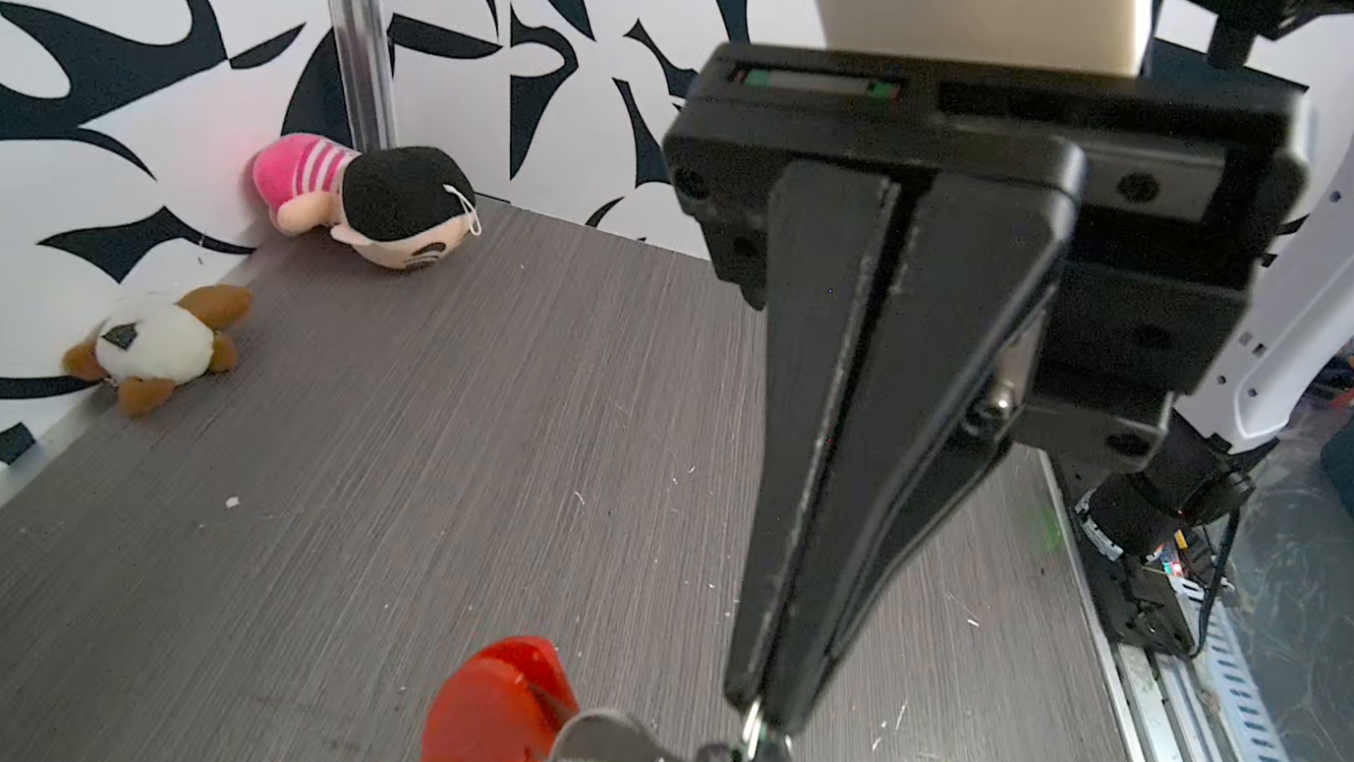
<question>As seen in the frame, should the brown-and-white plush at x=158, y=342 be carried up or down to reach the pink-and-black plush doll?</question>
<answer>up</answer>
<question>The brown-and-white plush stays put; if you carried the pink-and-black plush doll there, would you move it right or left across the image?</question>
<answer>left</answer>
